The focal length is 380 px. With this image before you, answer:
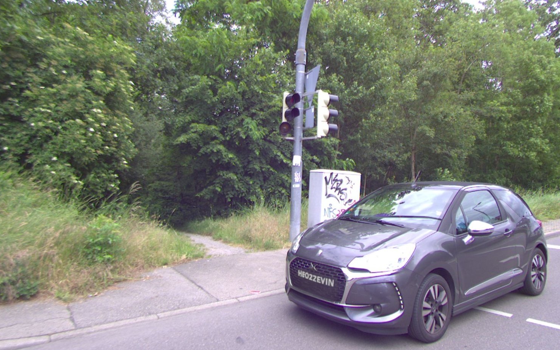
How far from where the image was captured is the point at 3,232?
184 inches

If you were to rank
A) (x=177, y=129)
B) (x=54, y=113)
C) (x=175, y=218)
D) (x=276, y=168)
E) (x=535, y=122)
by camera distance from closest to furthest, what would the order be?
(x=54, y=113), (x=276, y=168), (x=177, y=129), (x=175, y=218), (x=535, y=122)

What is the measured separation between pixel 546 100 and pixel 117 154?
24.1m

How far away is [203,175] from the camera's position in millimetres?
13009

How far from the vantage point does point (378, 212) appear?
517 centimetres

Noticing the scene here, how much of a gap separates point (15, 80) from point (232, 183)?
595cm

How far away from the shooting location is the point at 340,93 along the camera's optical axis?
12755mm

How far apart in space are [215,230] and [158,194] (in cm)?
1556

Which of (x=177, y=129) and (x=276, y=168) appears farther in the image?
(x=177, y=129)

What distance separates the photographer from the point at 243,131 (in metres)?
11.0

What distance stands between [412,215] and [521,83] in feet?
73.8

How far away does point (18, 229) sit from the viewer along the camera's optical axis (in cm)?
475

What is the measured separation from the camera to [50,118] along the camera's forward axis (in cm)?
721

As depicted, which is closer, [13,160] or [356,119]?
[13,160]

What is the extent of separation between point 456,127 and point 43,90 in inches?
621

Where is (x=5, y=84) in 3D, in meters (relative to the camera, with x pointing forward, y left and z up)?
(7.45, 5.51, 1.73)

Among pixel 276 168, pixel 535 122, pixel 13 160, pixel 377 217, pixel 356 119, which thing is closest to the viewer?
pixel 377 217

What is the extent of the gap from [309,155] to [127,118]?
5484 mm

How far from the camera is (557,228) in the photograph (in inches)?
417

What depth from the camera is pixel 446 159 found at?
18.4 metres

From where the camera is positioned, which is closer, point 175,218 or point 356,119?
point 356,119

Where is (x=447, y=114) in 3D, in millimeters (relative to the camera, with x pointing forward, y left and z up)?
(16998, -7497, 2586)

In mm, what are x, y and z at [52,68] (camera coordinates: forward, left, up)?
(7407, 4527, 2027)
